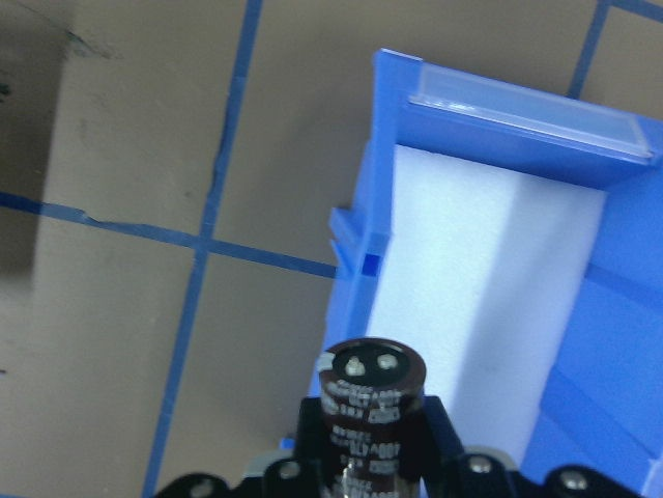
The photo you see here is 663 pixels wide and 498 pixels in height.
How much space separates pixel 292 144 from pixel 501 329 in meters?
0.212

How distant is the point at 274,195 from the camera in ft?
1.112

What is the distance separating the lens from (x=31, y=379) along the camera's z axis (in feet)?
1.150

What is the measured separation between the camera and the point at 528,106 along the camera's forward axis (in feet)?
0.957

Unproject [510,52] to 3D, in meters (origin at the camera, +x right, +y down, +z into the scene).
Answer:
(0.120, -0.135, 0.333)

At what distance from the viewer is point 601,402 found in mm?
335

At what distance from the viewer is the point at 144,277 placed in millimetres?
343

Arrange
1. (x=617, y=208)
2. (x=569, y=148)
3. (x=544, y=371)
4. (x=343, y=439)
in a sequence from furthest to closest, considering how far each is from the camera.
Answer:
(x=544, y=371) → (x=617, y=208) → (x=569, y=148) → (x=343, y=439)

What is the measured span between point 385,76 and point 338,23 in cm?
7.7

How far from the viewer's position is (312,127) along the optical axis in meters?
0.331

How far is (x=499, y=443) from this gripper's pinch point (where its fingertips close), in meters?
0.285

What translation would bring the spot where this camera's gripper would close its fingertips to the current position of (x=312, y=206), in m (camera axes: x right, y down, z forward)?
(-0.029, -0.088, 0.183)

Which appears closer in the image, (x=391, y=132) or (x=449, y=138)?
(x=391, y=132)

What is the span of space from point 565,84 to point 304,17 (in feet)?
0.625

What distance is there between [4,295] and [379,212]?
28.2 cm

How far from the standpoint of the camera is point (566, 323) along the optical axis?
378 mm

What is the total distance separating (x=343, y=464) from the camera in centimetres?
12.9

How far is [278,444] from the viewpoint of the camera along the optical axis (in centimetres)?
38.3

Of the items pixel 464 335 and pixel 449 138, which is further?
pixel 464 335

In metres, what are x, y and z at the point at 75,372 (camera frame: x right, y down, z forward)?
(-0.194, 0.094, 0.353)

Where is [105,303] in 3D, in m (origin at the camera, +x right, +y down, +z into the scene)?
(-0.167, 0.041, 0.344)

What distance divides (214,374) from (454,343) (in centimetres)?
18.4

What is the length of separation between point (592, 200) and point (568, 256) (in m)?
0.045

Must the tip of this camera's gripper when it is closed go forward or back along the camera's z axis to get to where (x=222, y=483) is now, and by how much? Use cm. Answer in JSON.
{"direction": "back", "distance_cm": 5.6}

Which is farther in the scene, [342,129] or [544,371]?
[544,371]

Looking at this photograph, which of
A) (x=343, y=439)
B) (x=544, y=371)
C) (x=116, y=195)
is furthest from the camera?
(x=544, y=371)

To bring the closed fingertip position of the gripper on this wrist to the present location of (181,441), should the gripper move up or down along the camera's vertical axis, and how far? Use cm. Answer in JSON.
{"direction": "down", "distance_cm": 9.3}
